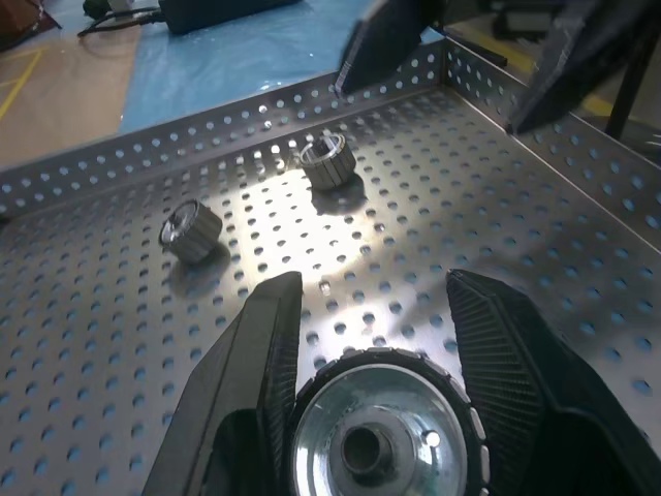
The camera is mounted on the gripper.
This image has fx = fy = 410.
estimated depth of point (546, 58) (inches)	4.8
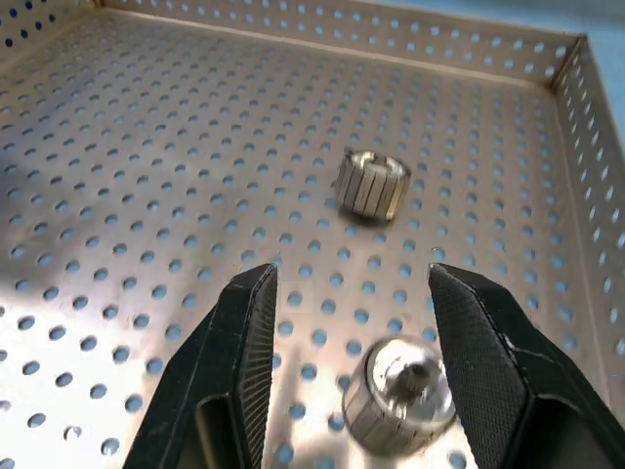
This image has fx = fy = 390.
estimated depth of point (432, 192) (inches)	8.7
